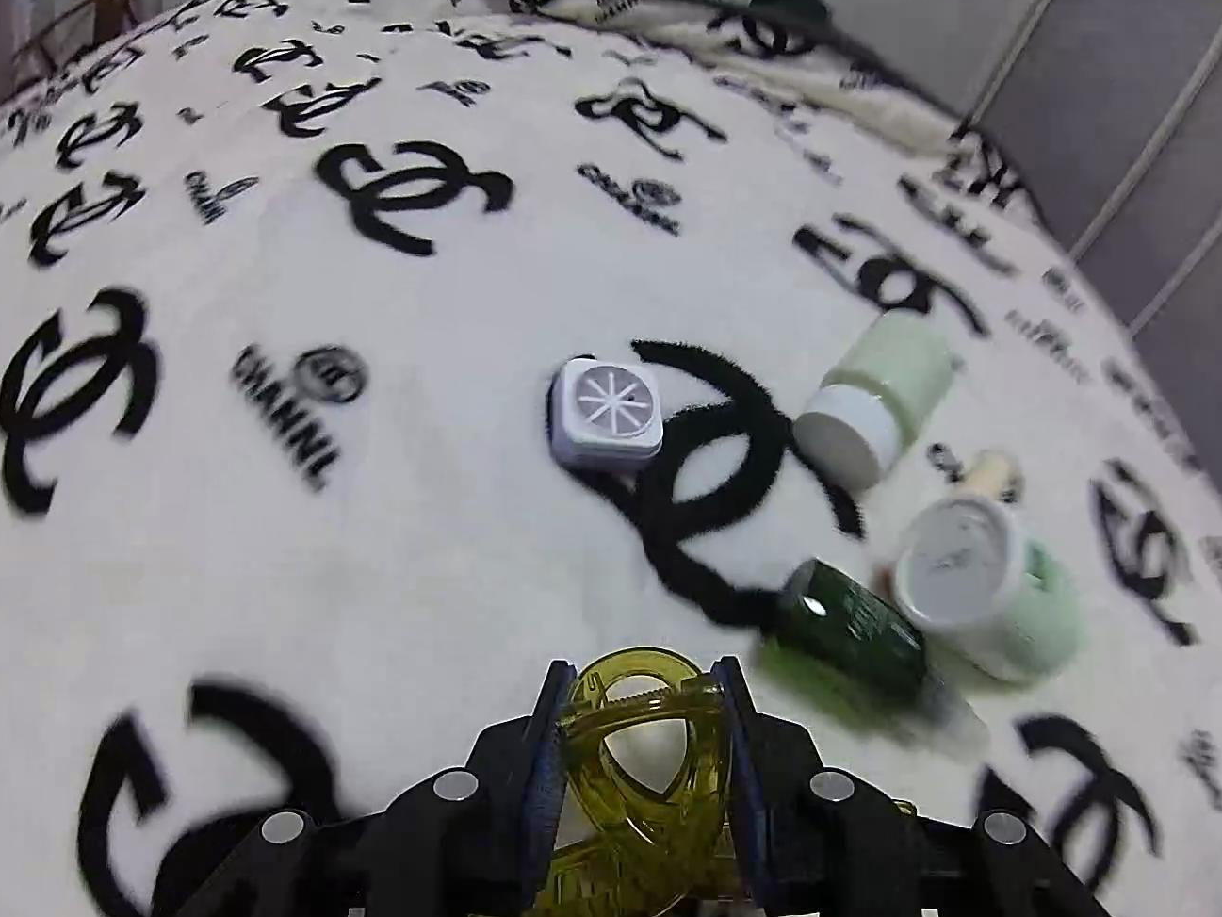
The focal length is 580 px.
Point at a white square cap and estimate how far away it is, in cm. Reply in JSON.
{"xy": [608, 414], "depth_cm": 16.5}
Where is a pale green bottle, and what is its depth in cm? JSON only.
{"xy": [879, 400], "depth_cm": 18.5}
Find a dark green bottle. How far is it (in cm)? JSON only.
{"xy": [851, 630], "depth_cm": 15.2}
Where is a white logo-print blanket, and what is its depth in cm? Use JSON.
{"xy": [314, 541], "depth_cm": 14.1}
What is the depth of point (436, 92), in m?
0.284
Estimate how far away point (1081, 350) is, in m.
0.323
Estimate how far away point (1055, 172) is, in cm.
134.1
